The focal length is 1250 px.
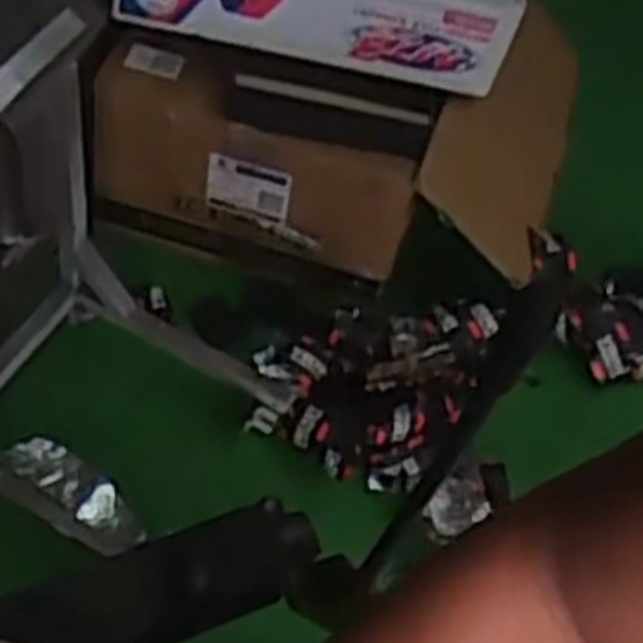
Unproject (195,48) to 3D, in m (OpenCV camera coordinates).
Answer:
(-0.149, -0.322, 1.480)

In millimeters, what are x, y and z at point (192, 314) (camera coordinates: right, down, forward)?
(-166, -9, 1595)

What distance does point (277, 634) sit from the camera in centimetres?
132.4

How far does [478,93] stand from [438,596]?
1.131 metres

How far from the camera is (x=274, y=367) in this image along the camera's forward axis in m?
1.542

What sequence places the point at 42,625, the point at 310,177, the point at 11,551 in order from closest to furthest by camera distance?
the point at 42,625
the point at 11,551
the point at 310,177

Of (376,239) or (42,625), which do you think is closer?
(42,625)

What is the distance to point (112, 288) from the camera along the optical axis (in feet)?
4.929

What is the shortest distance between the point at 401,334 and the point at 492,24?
38.8 cm

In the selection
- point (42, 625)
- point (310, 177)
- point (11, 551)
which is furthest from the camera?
point (310, 177)

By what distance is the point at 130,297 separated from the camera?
1.512 meters

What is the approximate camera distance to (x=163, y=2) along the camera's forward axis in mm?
1424

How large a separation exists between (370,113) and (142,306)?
1.184 feet

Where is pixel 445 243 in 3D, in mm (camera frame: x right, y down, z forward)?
(145, -92, 1486)

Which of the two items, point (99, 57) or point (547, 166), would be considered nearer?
point (99, 57)

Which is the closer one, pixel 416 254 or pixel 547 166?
pixel 416 254

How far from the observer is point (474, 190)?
154.6 cm

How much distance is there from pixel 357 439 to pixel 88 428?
319 mm

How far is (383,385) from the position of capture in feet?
4.949

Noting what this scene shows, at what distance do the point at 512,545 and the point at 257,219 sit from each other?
44.90 inches

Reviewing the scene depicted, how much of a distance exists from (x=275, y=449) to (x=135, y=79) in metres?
0.473

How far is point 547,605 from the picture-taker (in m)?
0.445

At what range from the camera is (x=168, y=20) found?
1.455 metres
